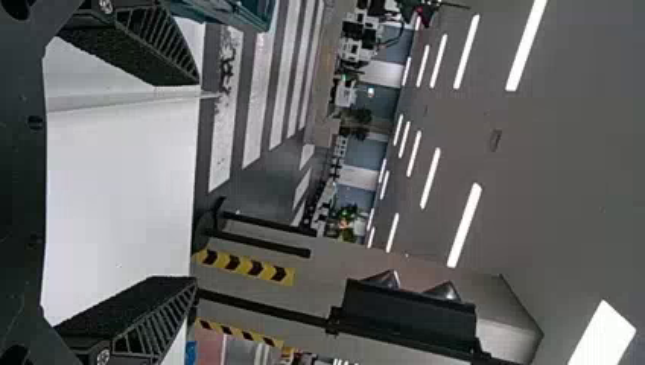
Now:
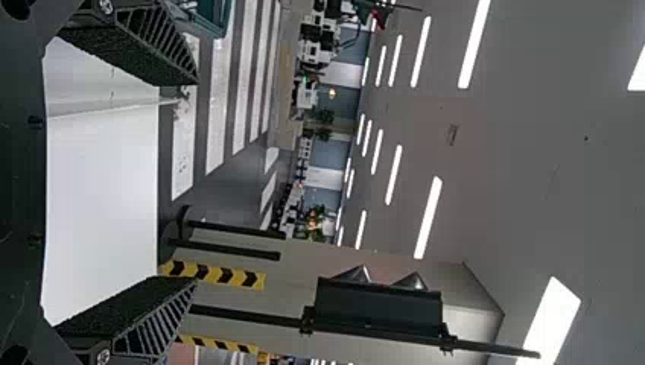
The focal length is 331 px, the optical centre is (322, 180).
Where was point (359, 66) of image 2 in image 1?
[401, 65]
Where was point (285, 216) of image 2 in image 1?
[317, 213]
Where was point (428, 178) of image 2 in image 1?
[466, 185]
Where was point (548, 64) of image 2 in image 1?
[612, 67]
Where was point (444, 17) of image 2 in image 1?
[494, 16]
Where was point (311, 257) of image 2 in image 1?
[340, 257]
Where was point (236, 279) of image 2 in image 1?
[266, 272]
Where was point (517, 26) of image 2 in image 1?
[578, 26]
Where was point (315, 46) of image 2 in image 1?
[356, 44]
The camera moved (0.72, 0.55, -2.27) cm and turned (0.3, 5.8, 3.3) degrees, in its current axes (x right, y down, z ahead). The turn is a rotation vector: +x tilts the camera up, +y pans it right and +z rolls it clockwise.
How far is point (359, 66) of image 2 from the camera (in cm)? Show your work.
In image 1: (401, 65)
Lens distortion: small
Corrected for the turn = (401, 65) rotated by (-0.3, -5.8, -3.3) degrees = (360, 66)
Shift in x = 360 - 359 = 1 px, too small to triangulate
Depth ~ 1407.6 cm
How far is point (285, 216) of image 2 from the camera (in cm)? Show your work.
In image 1: (317, 213)
Lens distortion: small
Corrected for the turn = (317, 213) rotated by (-0.3, -5.8, -3.3) degrees = (285, 216)
Shift in x = 285 - 285 = 0 px, too small to triangulate
Depth ~ 1009.7 cm
